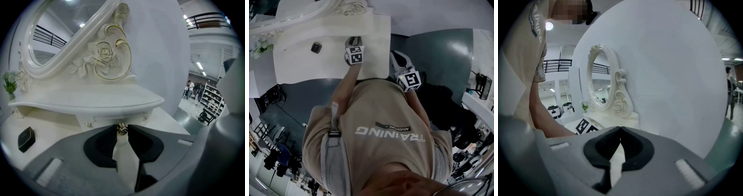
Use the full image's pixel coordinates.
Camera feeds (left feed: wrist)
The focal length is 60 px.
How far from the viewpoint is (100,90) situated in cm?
13.1

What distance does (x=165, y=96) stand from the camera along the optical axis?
33.7 centimetres

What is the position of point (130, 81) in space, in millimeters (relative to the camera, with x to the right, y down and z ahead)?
(30, -57, 204)

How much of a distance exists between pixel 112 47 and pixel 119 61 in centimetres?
4.6

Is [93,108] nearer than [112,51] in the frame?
Yes

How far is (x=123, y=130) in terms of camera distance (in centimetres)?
9.6

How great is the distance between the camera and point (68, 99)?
0.08 metres

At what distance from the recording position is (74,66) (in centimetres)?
13.8

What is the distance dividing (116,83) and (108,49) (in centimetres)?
10.9

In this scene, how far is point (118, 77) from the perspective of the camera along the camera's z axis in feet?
0.61

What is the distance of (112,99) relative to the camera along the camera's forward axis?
9.5cm

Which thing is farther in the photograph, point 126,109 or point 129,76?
point 129,76

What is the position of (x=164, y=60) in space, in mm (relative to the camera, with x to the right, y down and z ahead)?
(220, -189, 235)

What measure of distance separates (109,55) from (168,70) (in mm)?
334

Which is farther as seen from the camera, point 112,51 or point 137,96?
point 112,51

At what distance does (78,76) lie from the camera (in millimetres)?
155

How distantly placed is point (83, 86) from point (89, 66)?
6.5 centimetres
